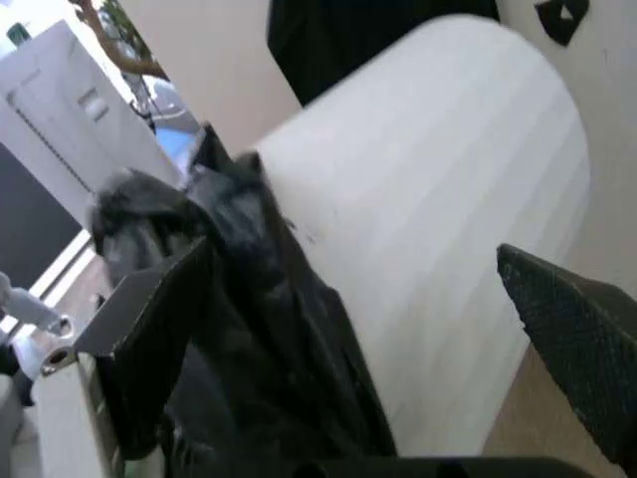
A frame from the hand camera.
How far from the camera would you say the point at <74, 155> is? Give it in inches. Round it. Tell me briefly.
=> From the lens, the point at <74, 155> is about 46 inches away.
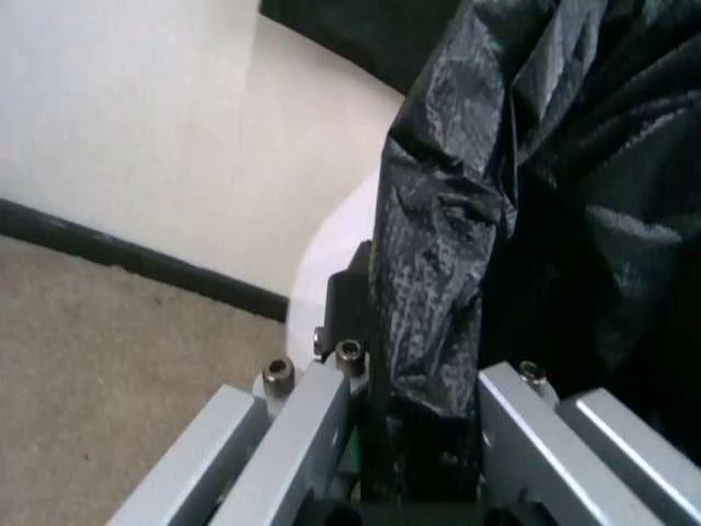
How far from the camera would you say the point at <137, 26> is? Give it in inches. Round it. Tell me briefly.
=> From the lens, the point at <137, 26> is about 15 inches away.
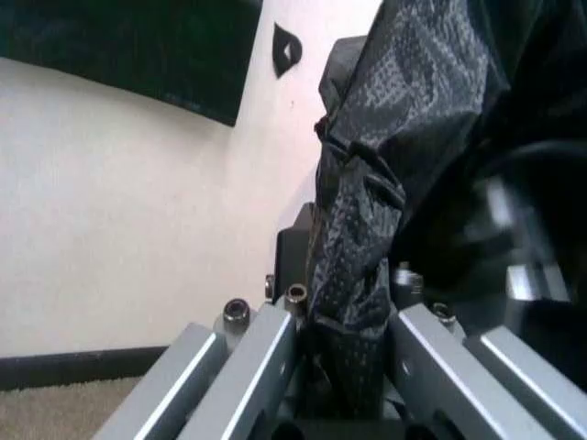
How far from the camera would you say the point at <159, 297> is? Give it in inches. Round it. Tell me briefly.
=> From the lens, the point at <159, 297> is about 20 inches away.
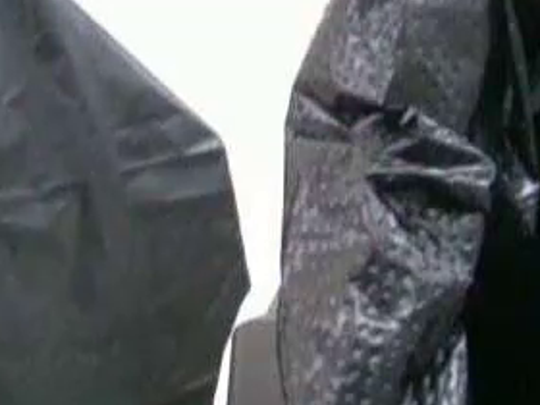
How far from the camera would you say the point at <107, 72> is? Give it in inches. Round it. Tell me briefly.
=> From the lens, the point at <107, 72> is about 17 inches away.
